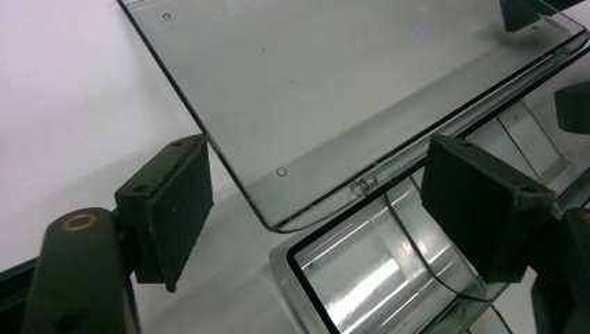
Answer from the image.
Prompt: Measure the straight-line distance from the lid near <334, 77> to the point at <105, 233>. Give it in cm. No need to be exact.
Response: 12 centimetres

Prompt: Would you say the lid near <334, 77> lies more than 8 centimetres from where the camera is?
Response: yes

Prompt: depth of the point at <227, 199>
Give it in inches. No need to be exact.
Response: 5 inches

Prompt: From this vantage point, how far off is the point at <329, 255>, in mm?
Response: 128 millimetres

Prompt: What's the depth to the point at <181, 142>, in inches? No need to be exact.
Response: 4 inches

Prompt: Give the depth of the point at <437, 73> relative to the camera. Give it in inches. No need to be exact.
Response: 7 inches

